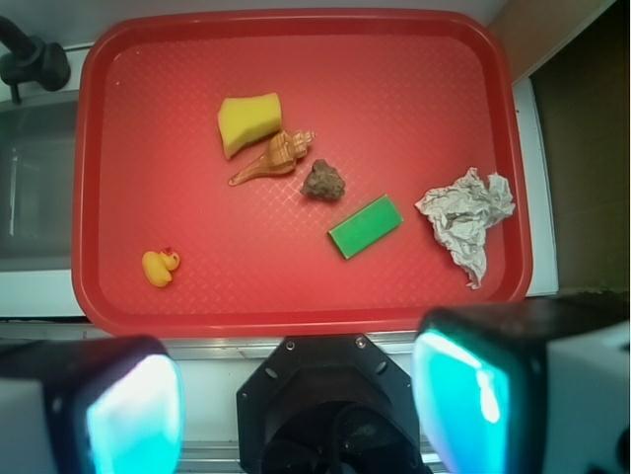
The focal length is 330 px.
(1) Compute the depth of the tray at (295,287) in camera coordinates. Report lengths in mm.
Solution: Around 288 mm.
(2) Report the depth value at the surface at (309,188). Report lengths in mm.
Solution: Around 266 mm.
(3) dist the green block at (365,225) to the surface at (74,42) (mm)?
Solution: Around 342 mm.
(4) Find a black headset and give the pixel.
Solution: Black headset not found.
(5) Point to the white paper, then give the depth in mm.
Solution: (468,219), 271 mm
